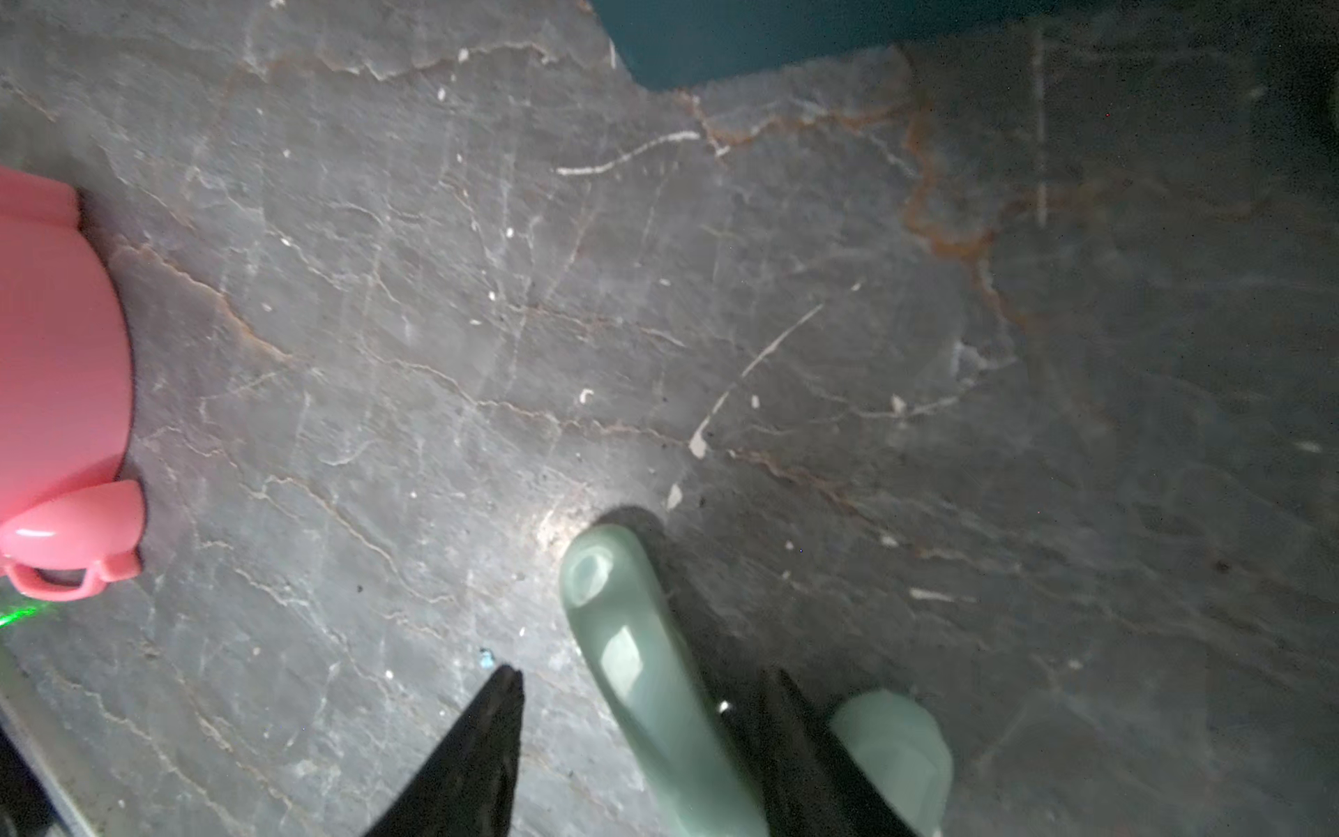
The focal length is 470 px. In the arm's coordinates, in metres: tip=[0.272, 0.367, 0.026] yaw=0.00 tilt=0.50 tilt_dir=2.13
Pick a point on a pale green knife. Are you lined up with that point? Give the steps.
Pale green knife: pixel (616, 616)
Going straight down, the gripper lands at: (653, 675)
Gap right in the picture ≈ -0.009 m
Gap up in the picture ≈ 0.010 m
Picture right, in the arm's axes = (cos(yaw), sin(yaw)) = (cos(0.00), sin(0.00)) = (1.000, 0.000)
Picture up, in the arm's axes = (-sin(yaw), cos(yaw)) = (0.000, 1.000)
Move = gap right × picture right + gap up × picture up = -0.009 × (1.000, 0.000) + 0.010 × (0.000, 1.000) = (-0.009, 0.010) m
Target = tip + move = (0.272, 0.367) + (-0.009, 0.010) = (0.263, 0.377) m
Distance to move = √((-0.009)² + 0.010²) = 0.013 m
Lined up (within 0.02 m)? 0.013 < 0.02, so yes
